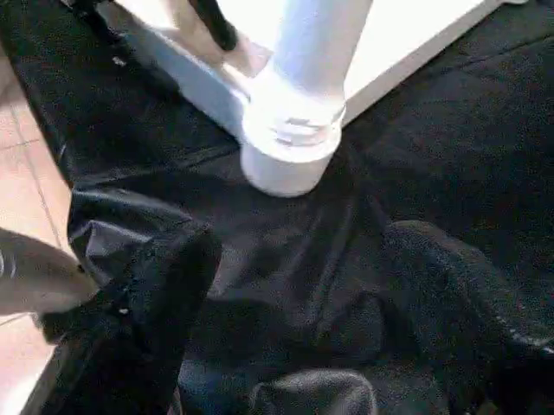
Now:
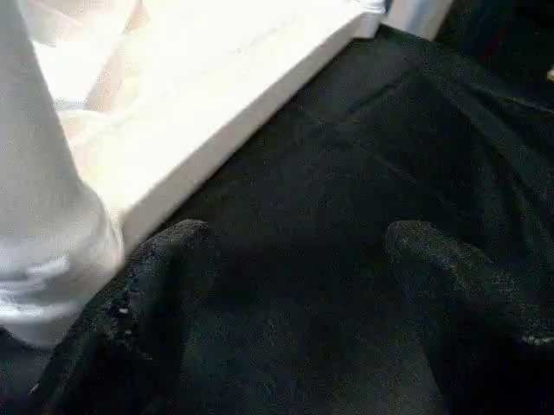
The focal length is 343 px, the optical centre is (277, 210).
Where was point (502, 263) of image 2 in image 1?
out of view
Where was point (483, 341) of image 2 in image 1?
on the gripper
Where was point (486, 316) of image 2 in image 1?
on the gripper
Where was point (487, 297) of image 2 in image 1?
on the gripper
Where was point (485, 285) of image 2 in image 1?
on the gripper
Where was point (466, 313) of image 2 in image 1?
on the gripper
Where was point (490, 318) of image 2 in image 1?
on the gripper
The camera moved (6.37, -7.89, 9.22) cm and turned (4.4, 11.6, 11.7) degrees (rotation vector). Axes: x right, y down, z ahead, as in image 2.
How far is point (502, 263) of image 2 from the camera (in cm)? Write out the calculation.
In image 1: out of view, so can't triangulate
Estimated depth ~ 23.0 cm
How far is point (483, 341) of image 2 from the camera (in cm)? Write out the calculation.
In image 1: it moves with the camera, so can't triangulate
Estimated depth ~ 6.6 cm
